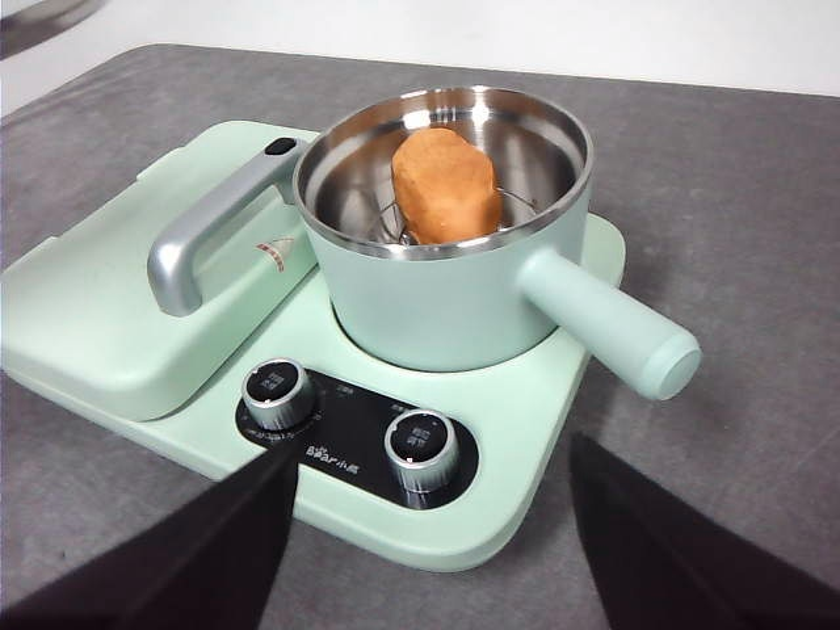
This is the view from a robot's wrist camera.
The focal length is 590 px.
### In a horizontally flipped copy of this photo, is the knob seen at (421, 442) to the right or left of the lid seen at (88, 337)?
left

### Copying the photo's arrangement of the lid and the knob onto a shelf, which side would the knob occupy, left or right?
right

